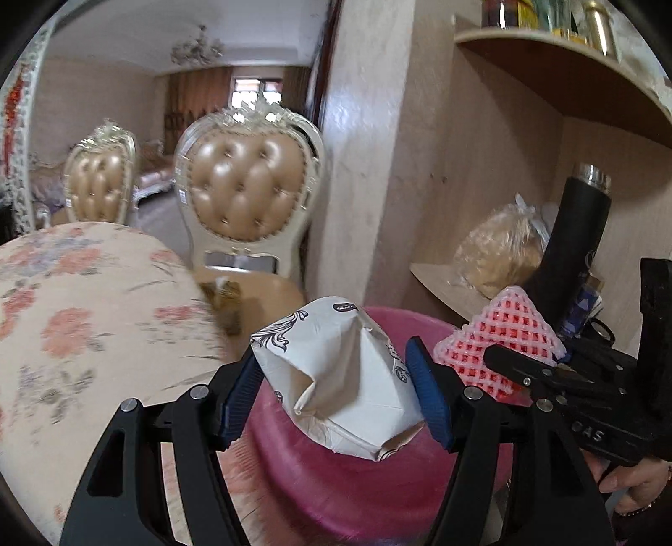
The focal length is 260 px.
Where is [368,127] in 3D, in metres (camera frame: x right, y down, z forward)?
(0.056, -0.285, 0.432)

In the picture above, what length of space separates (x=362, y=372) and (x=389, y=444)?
3.2 centimetres

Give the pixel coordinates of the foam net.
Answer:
(504, 328)

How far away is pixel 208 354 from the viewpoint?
8.33 inches

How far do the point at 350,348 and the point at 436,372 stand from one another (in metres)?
0.035

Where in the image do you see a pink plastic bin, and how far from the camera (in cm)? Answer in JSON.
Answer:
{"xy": [336, 496], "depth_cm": 10.9}

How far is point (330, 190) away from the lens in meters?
0.808

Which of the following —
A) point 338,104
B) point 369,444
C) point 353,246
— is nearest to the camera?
point 369,444

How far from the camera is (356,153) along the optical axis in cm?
51.2

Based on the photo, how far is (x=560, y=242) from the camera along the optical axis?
0.203 metres

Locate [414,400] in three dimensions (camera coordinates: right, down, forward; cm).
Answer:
(3.0, 4.8, 9.0)

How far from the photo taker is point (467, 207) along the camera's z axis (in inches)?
13.72

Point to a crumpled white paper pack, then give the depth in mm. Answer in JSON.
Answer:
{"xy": [336, 378], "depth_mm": 93}

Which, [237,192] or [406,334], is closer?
[406,334]

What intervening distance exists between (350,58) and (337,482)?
0.938 metres

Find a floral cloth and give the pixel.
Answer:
(84, 315)

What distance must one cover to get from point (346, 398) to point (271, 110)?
938mm

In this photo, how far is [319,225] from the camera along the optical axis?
101.3cm

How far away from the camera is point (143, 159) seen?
3.284 meters

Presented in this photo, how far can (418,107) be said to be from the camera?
285 millimetres

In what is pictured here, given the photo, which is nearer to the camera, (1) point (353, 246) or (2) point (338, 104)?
(1) point (353, 246)
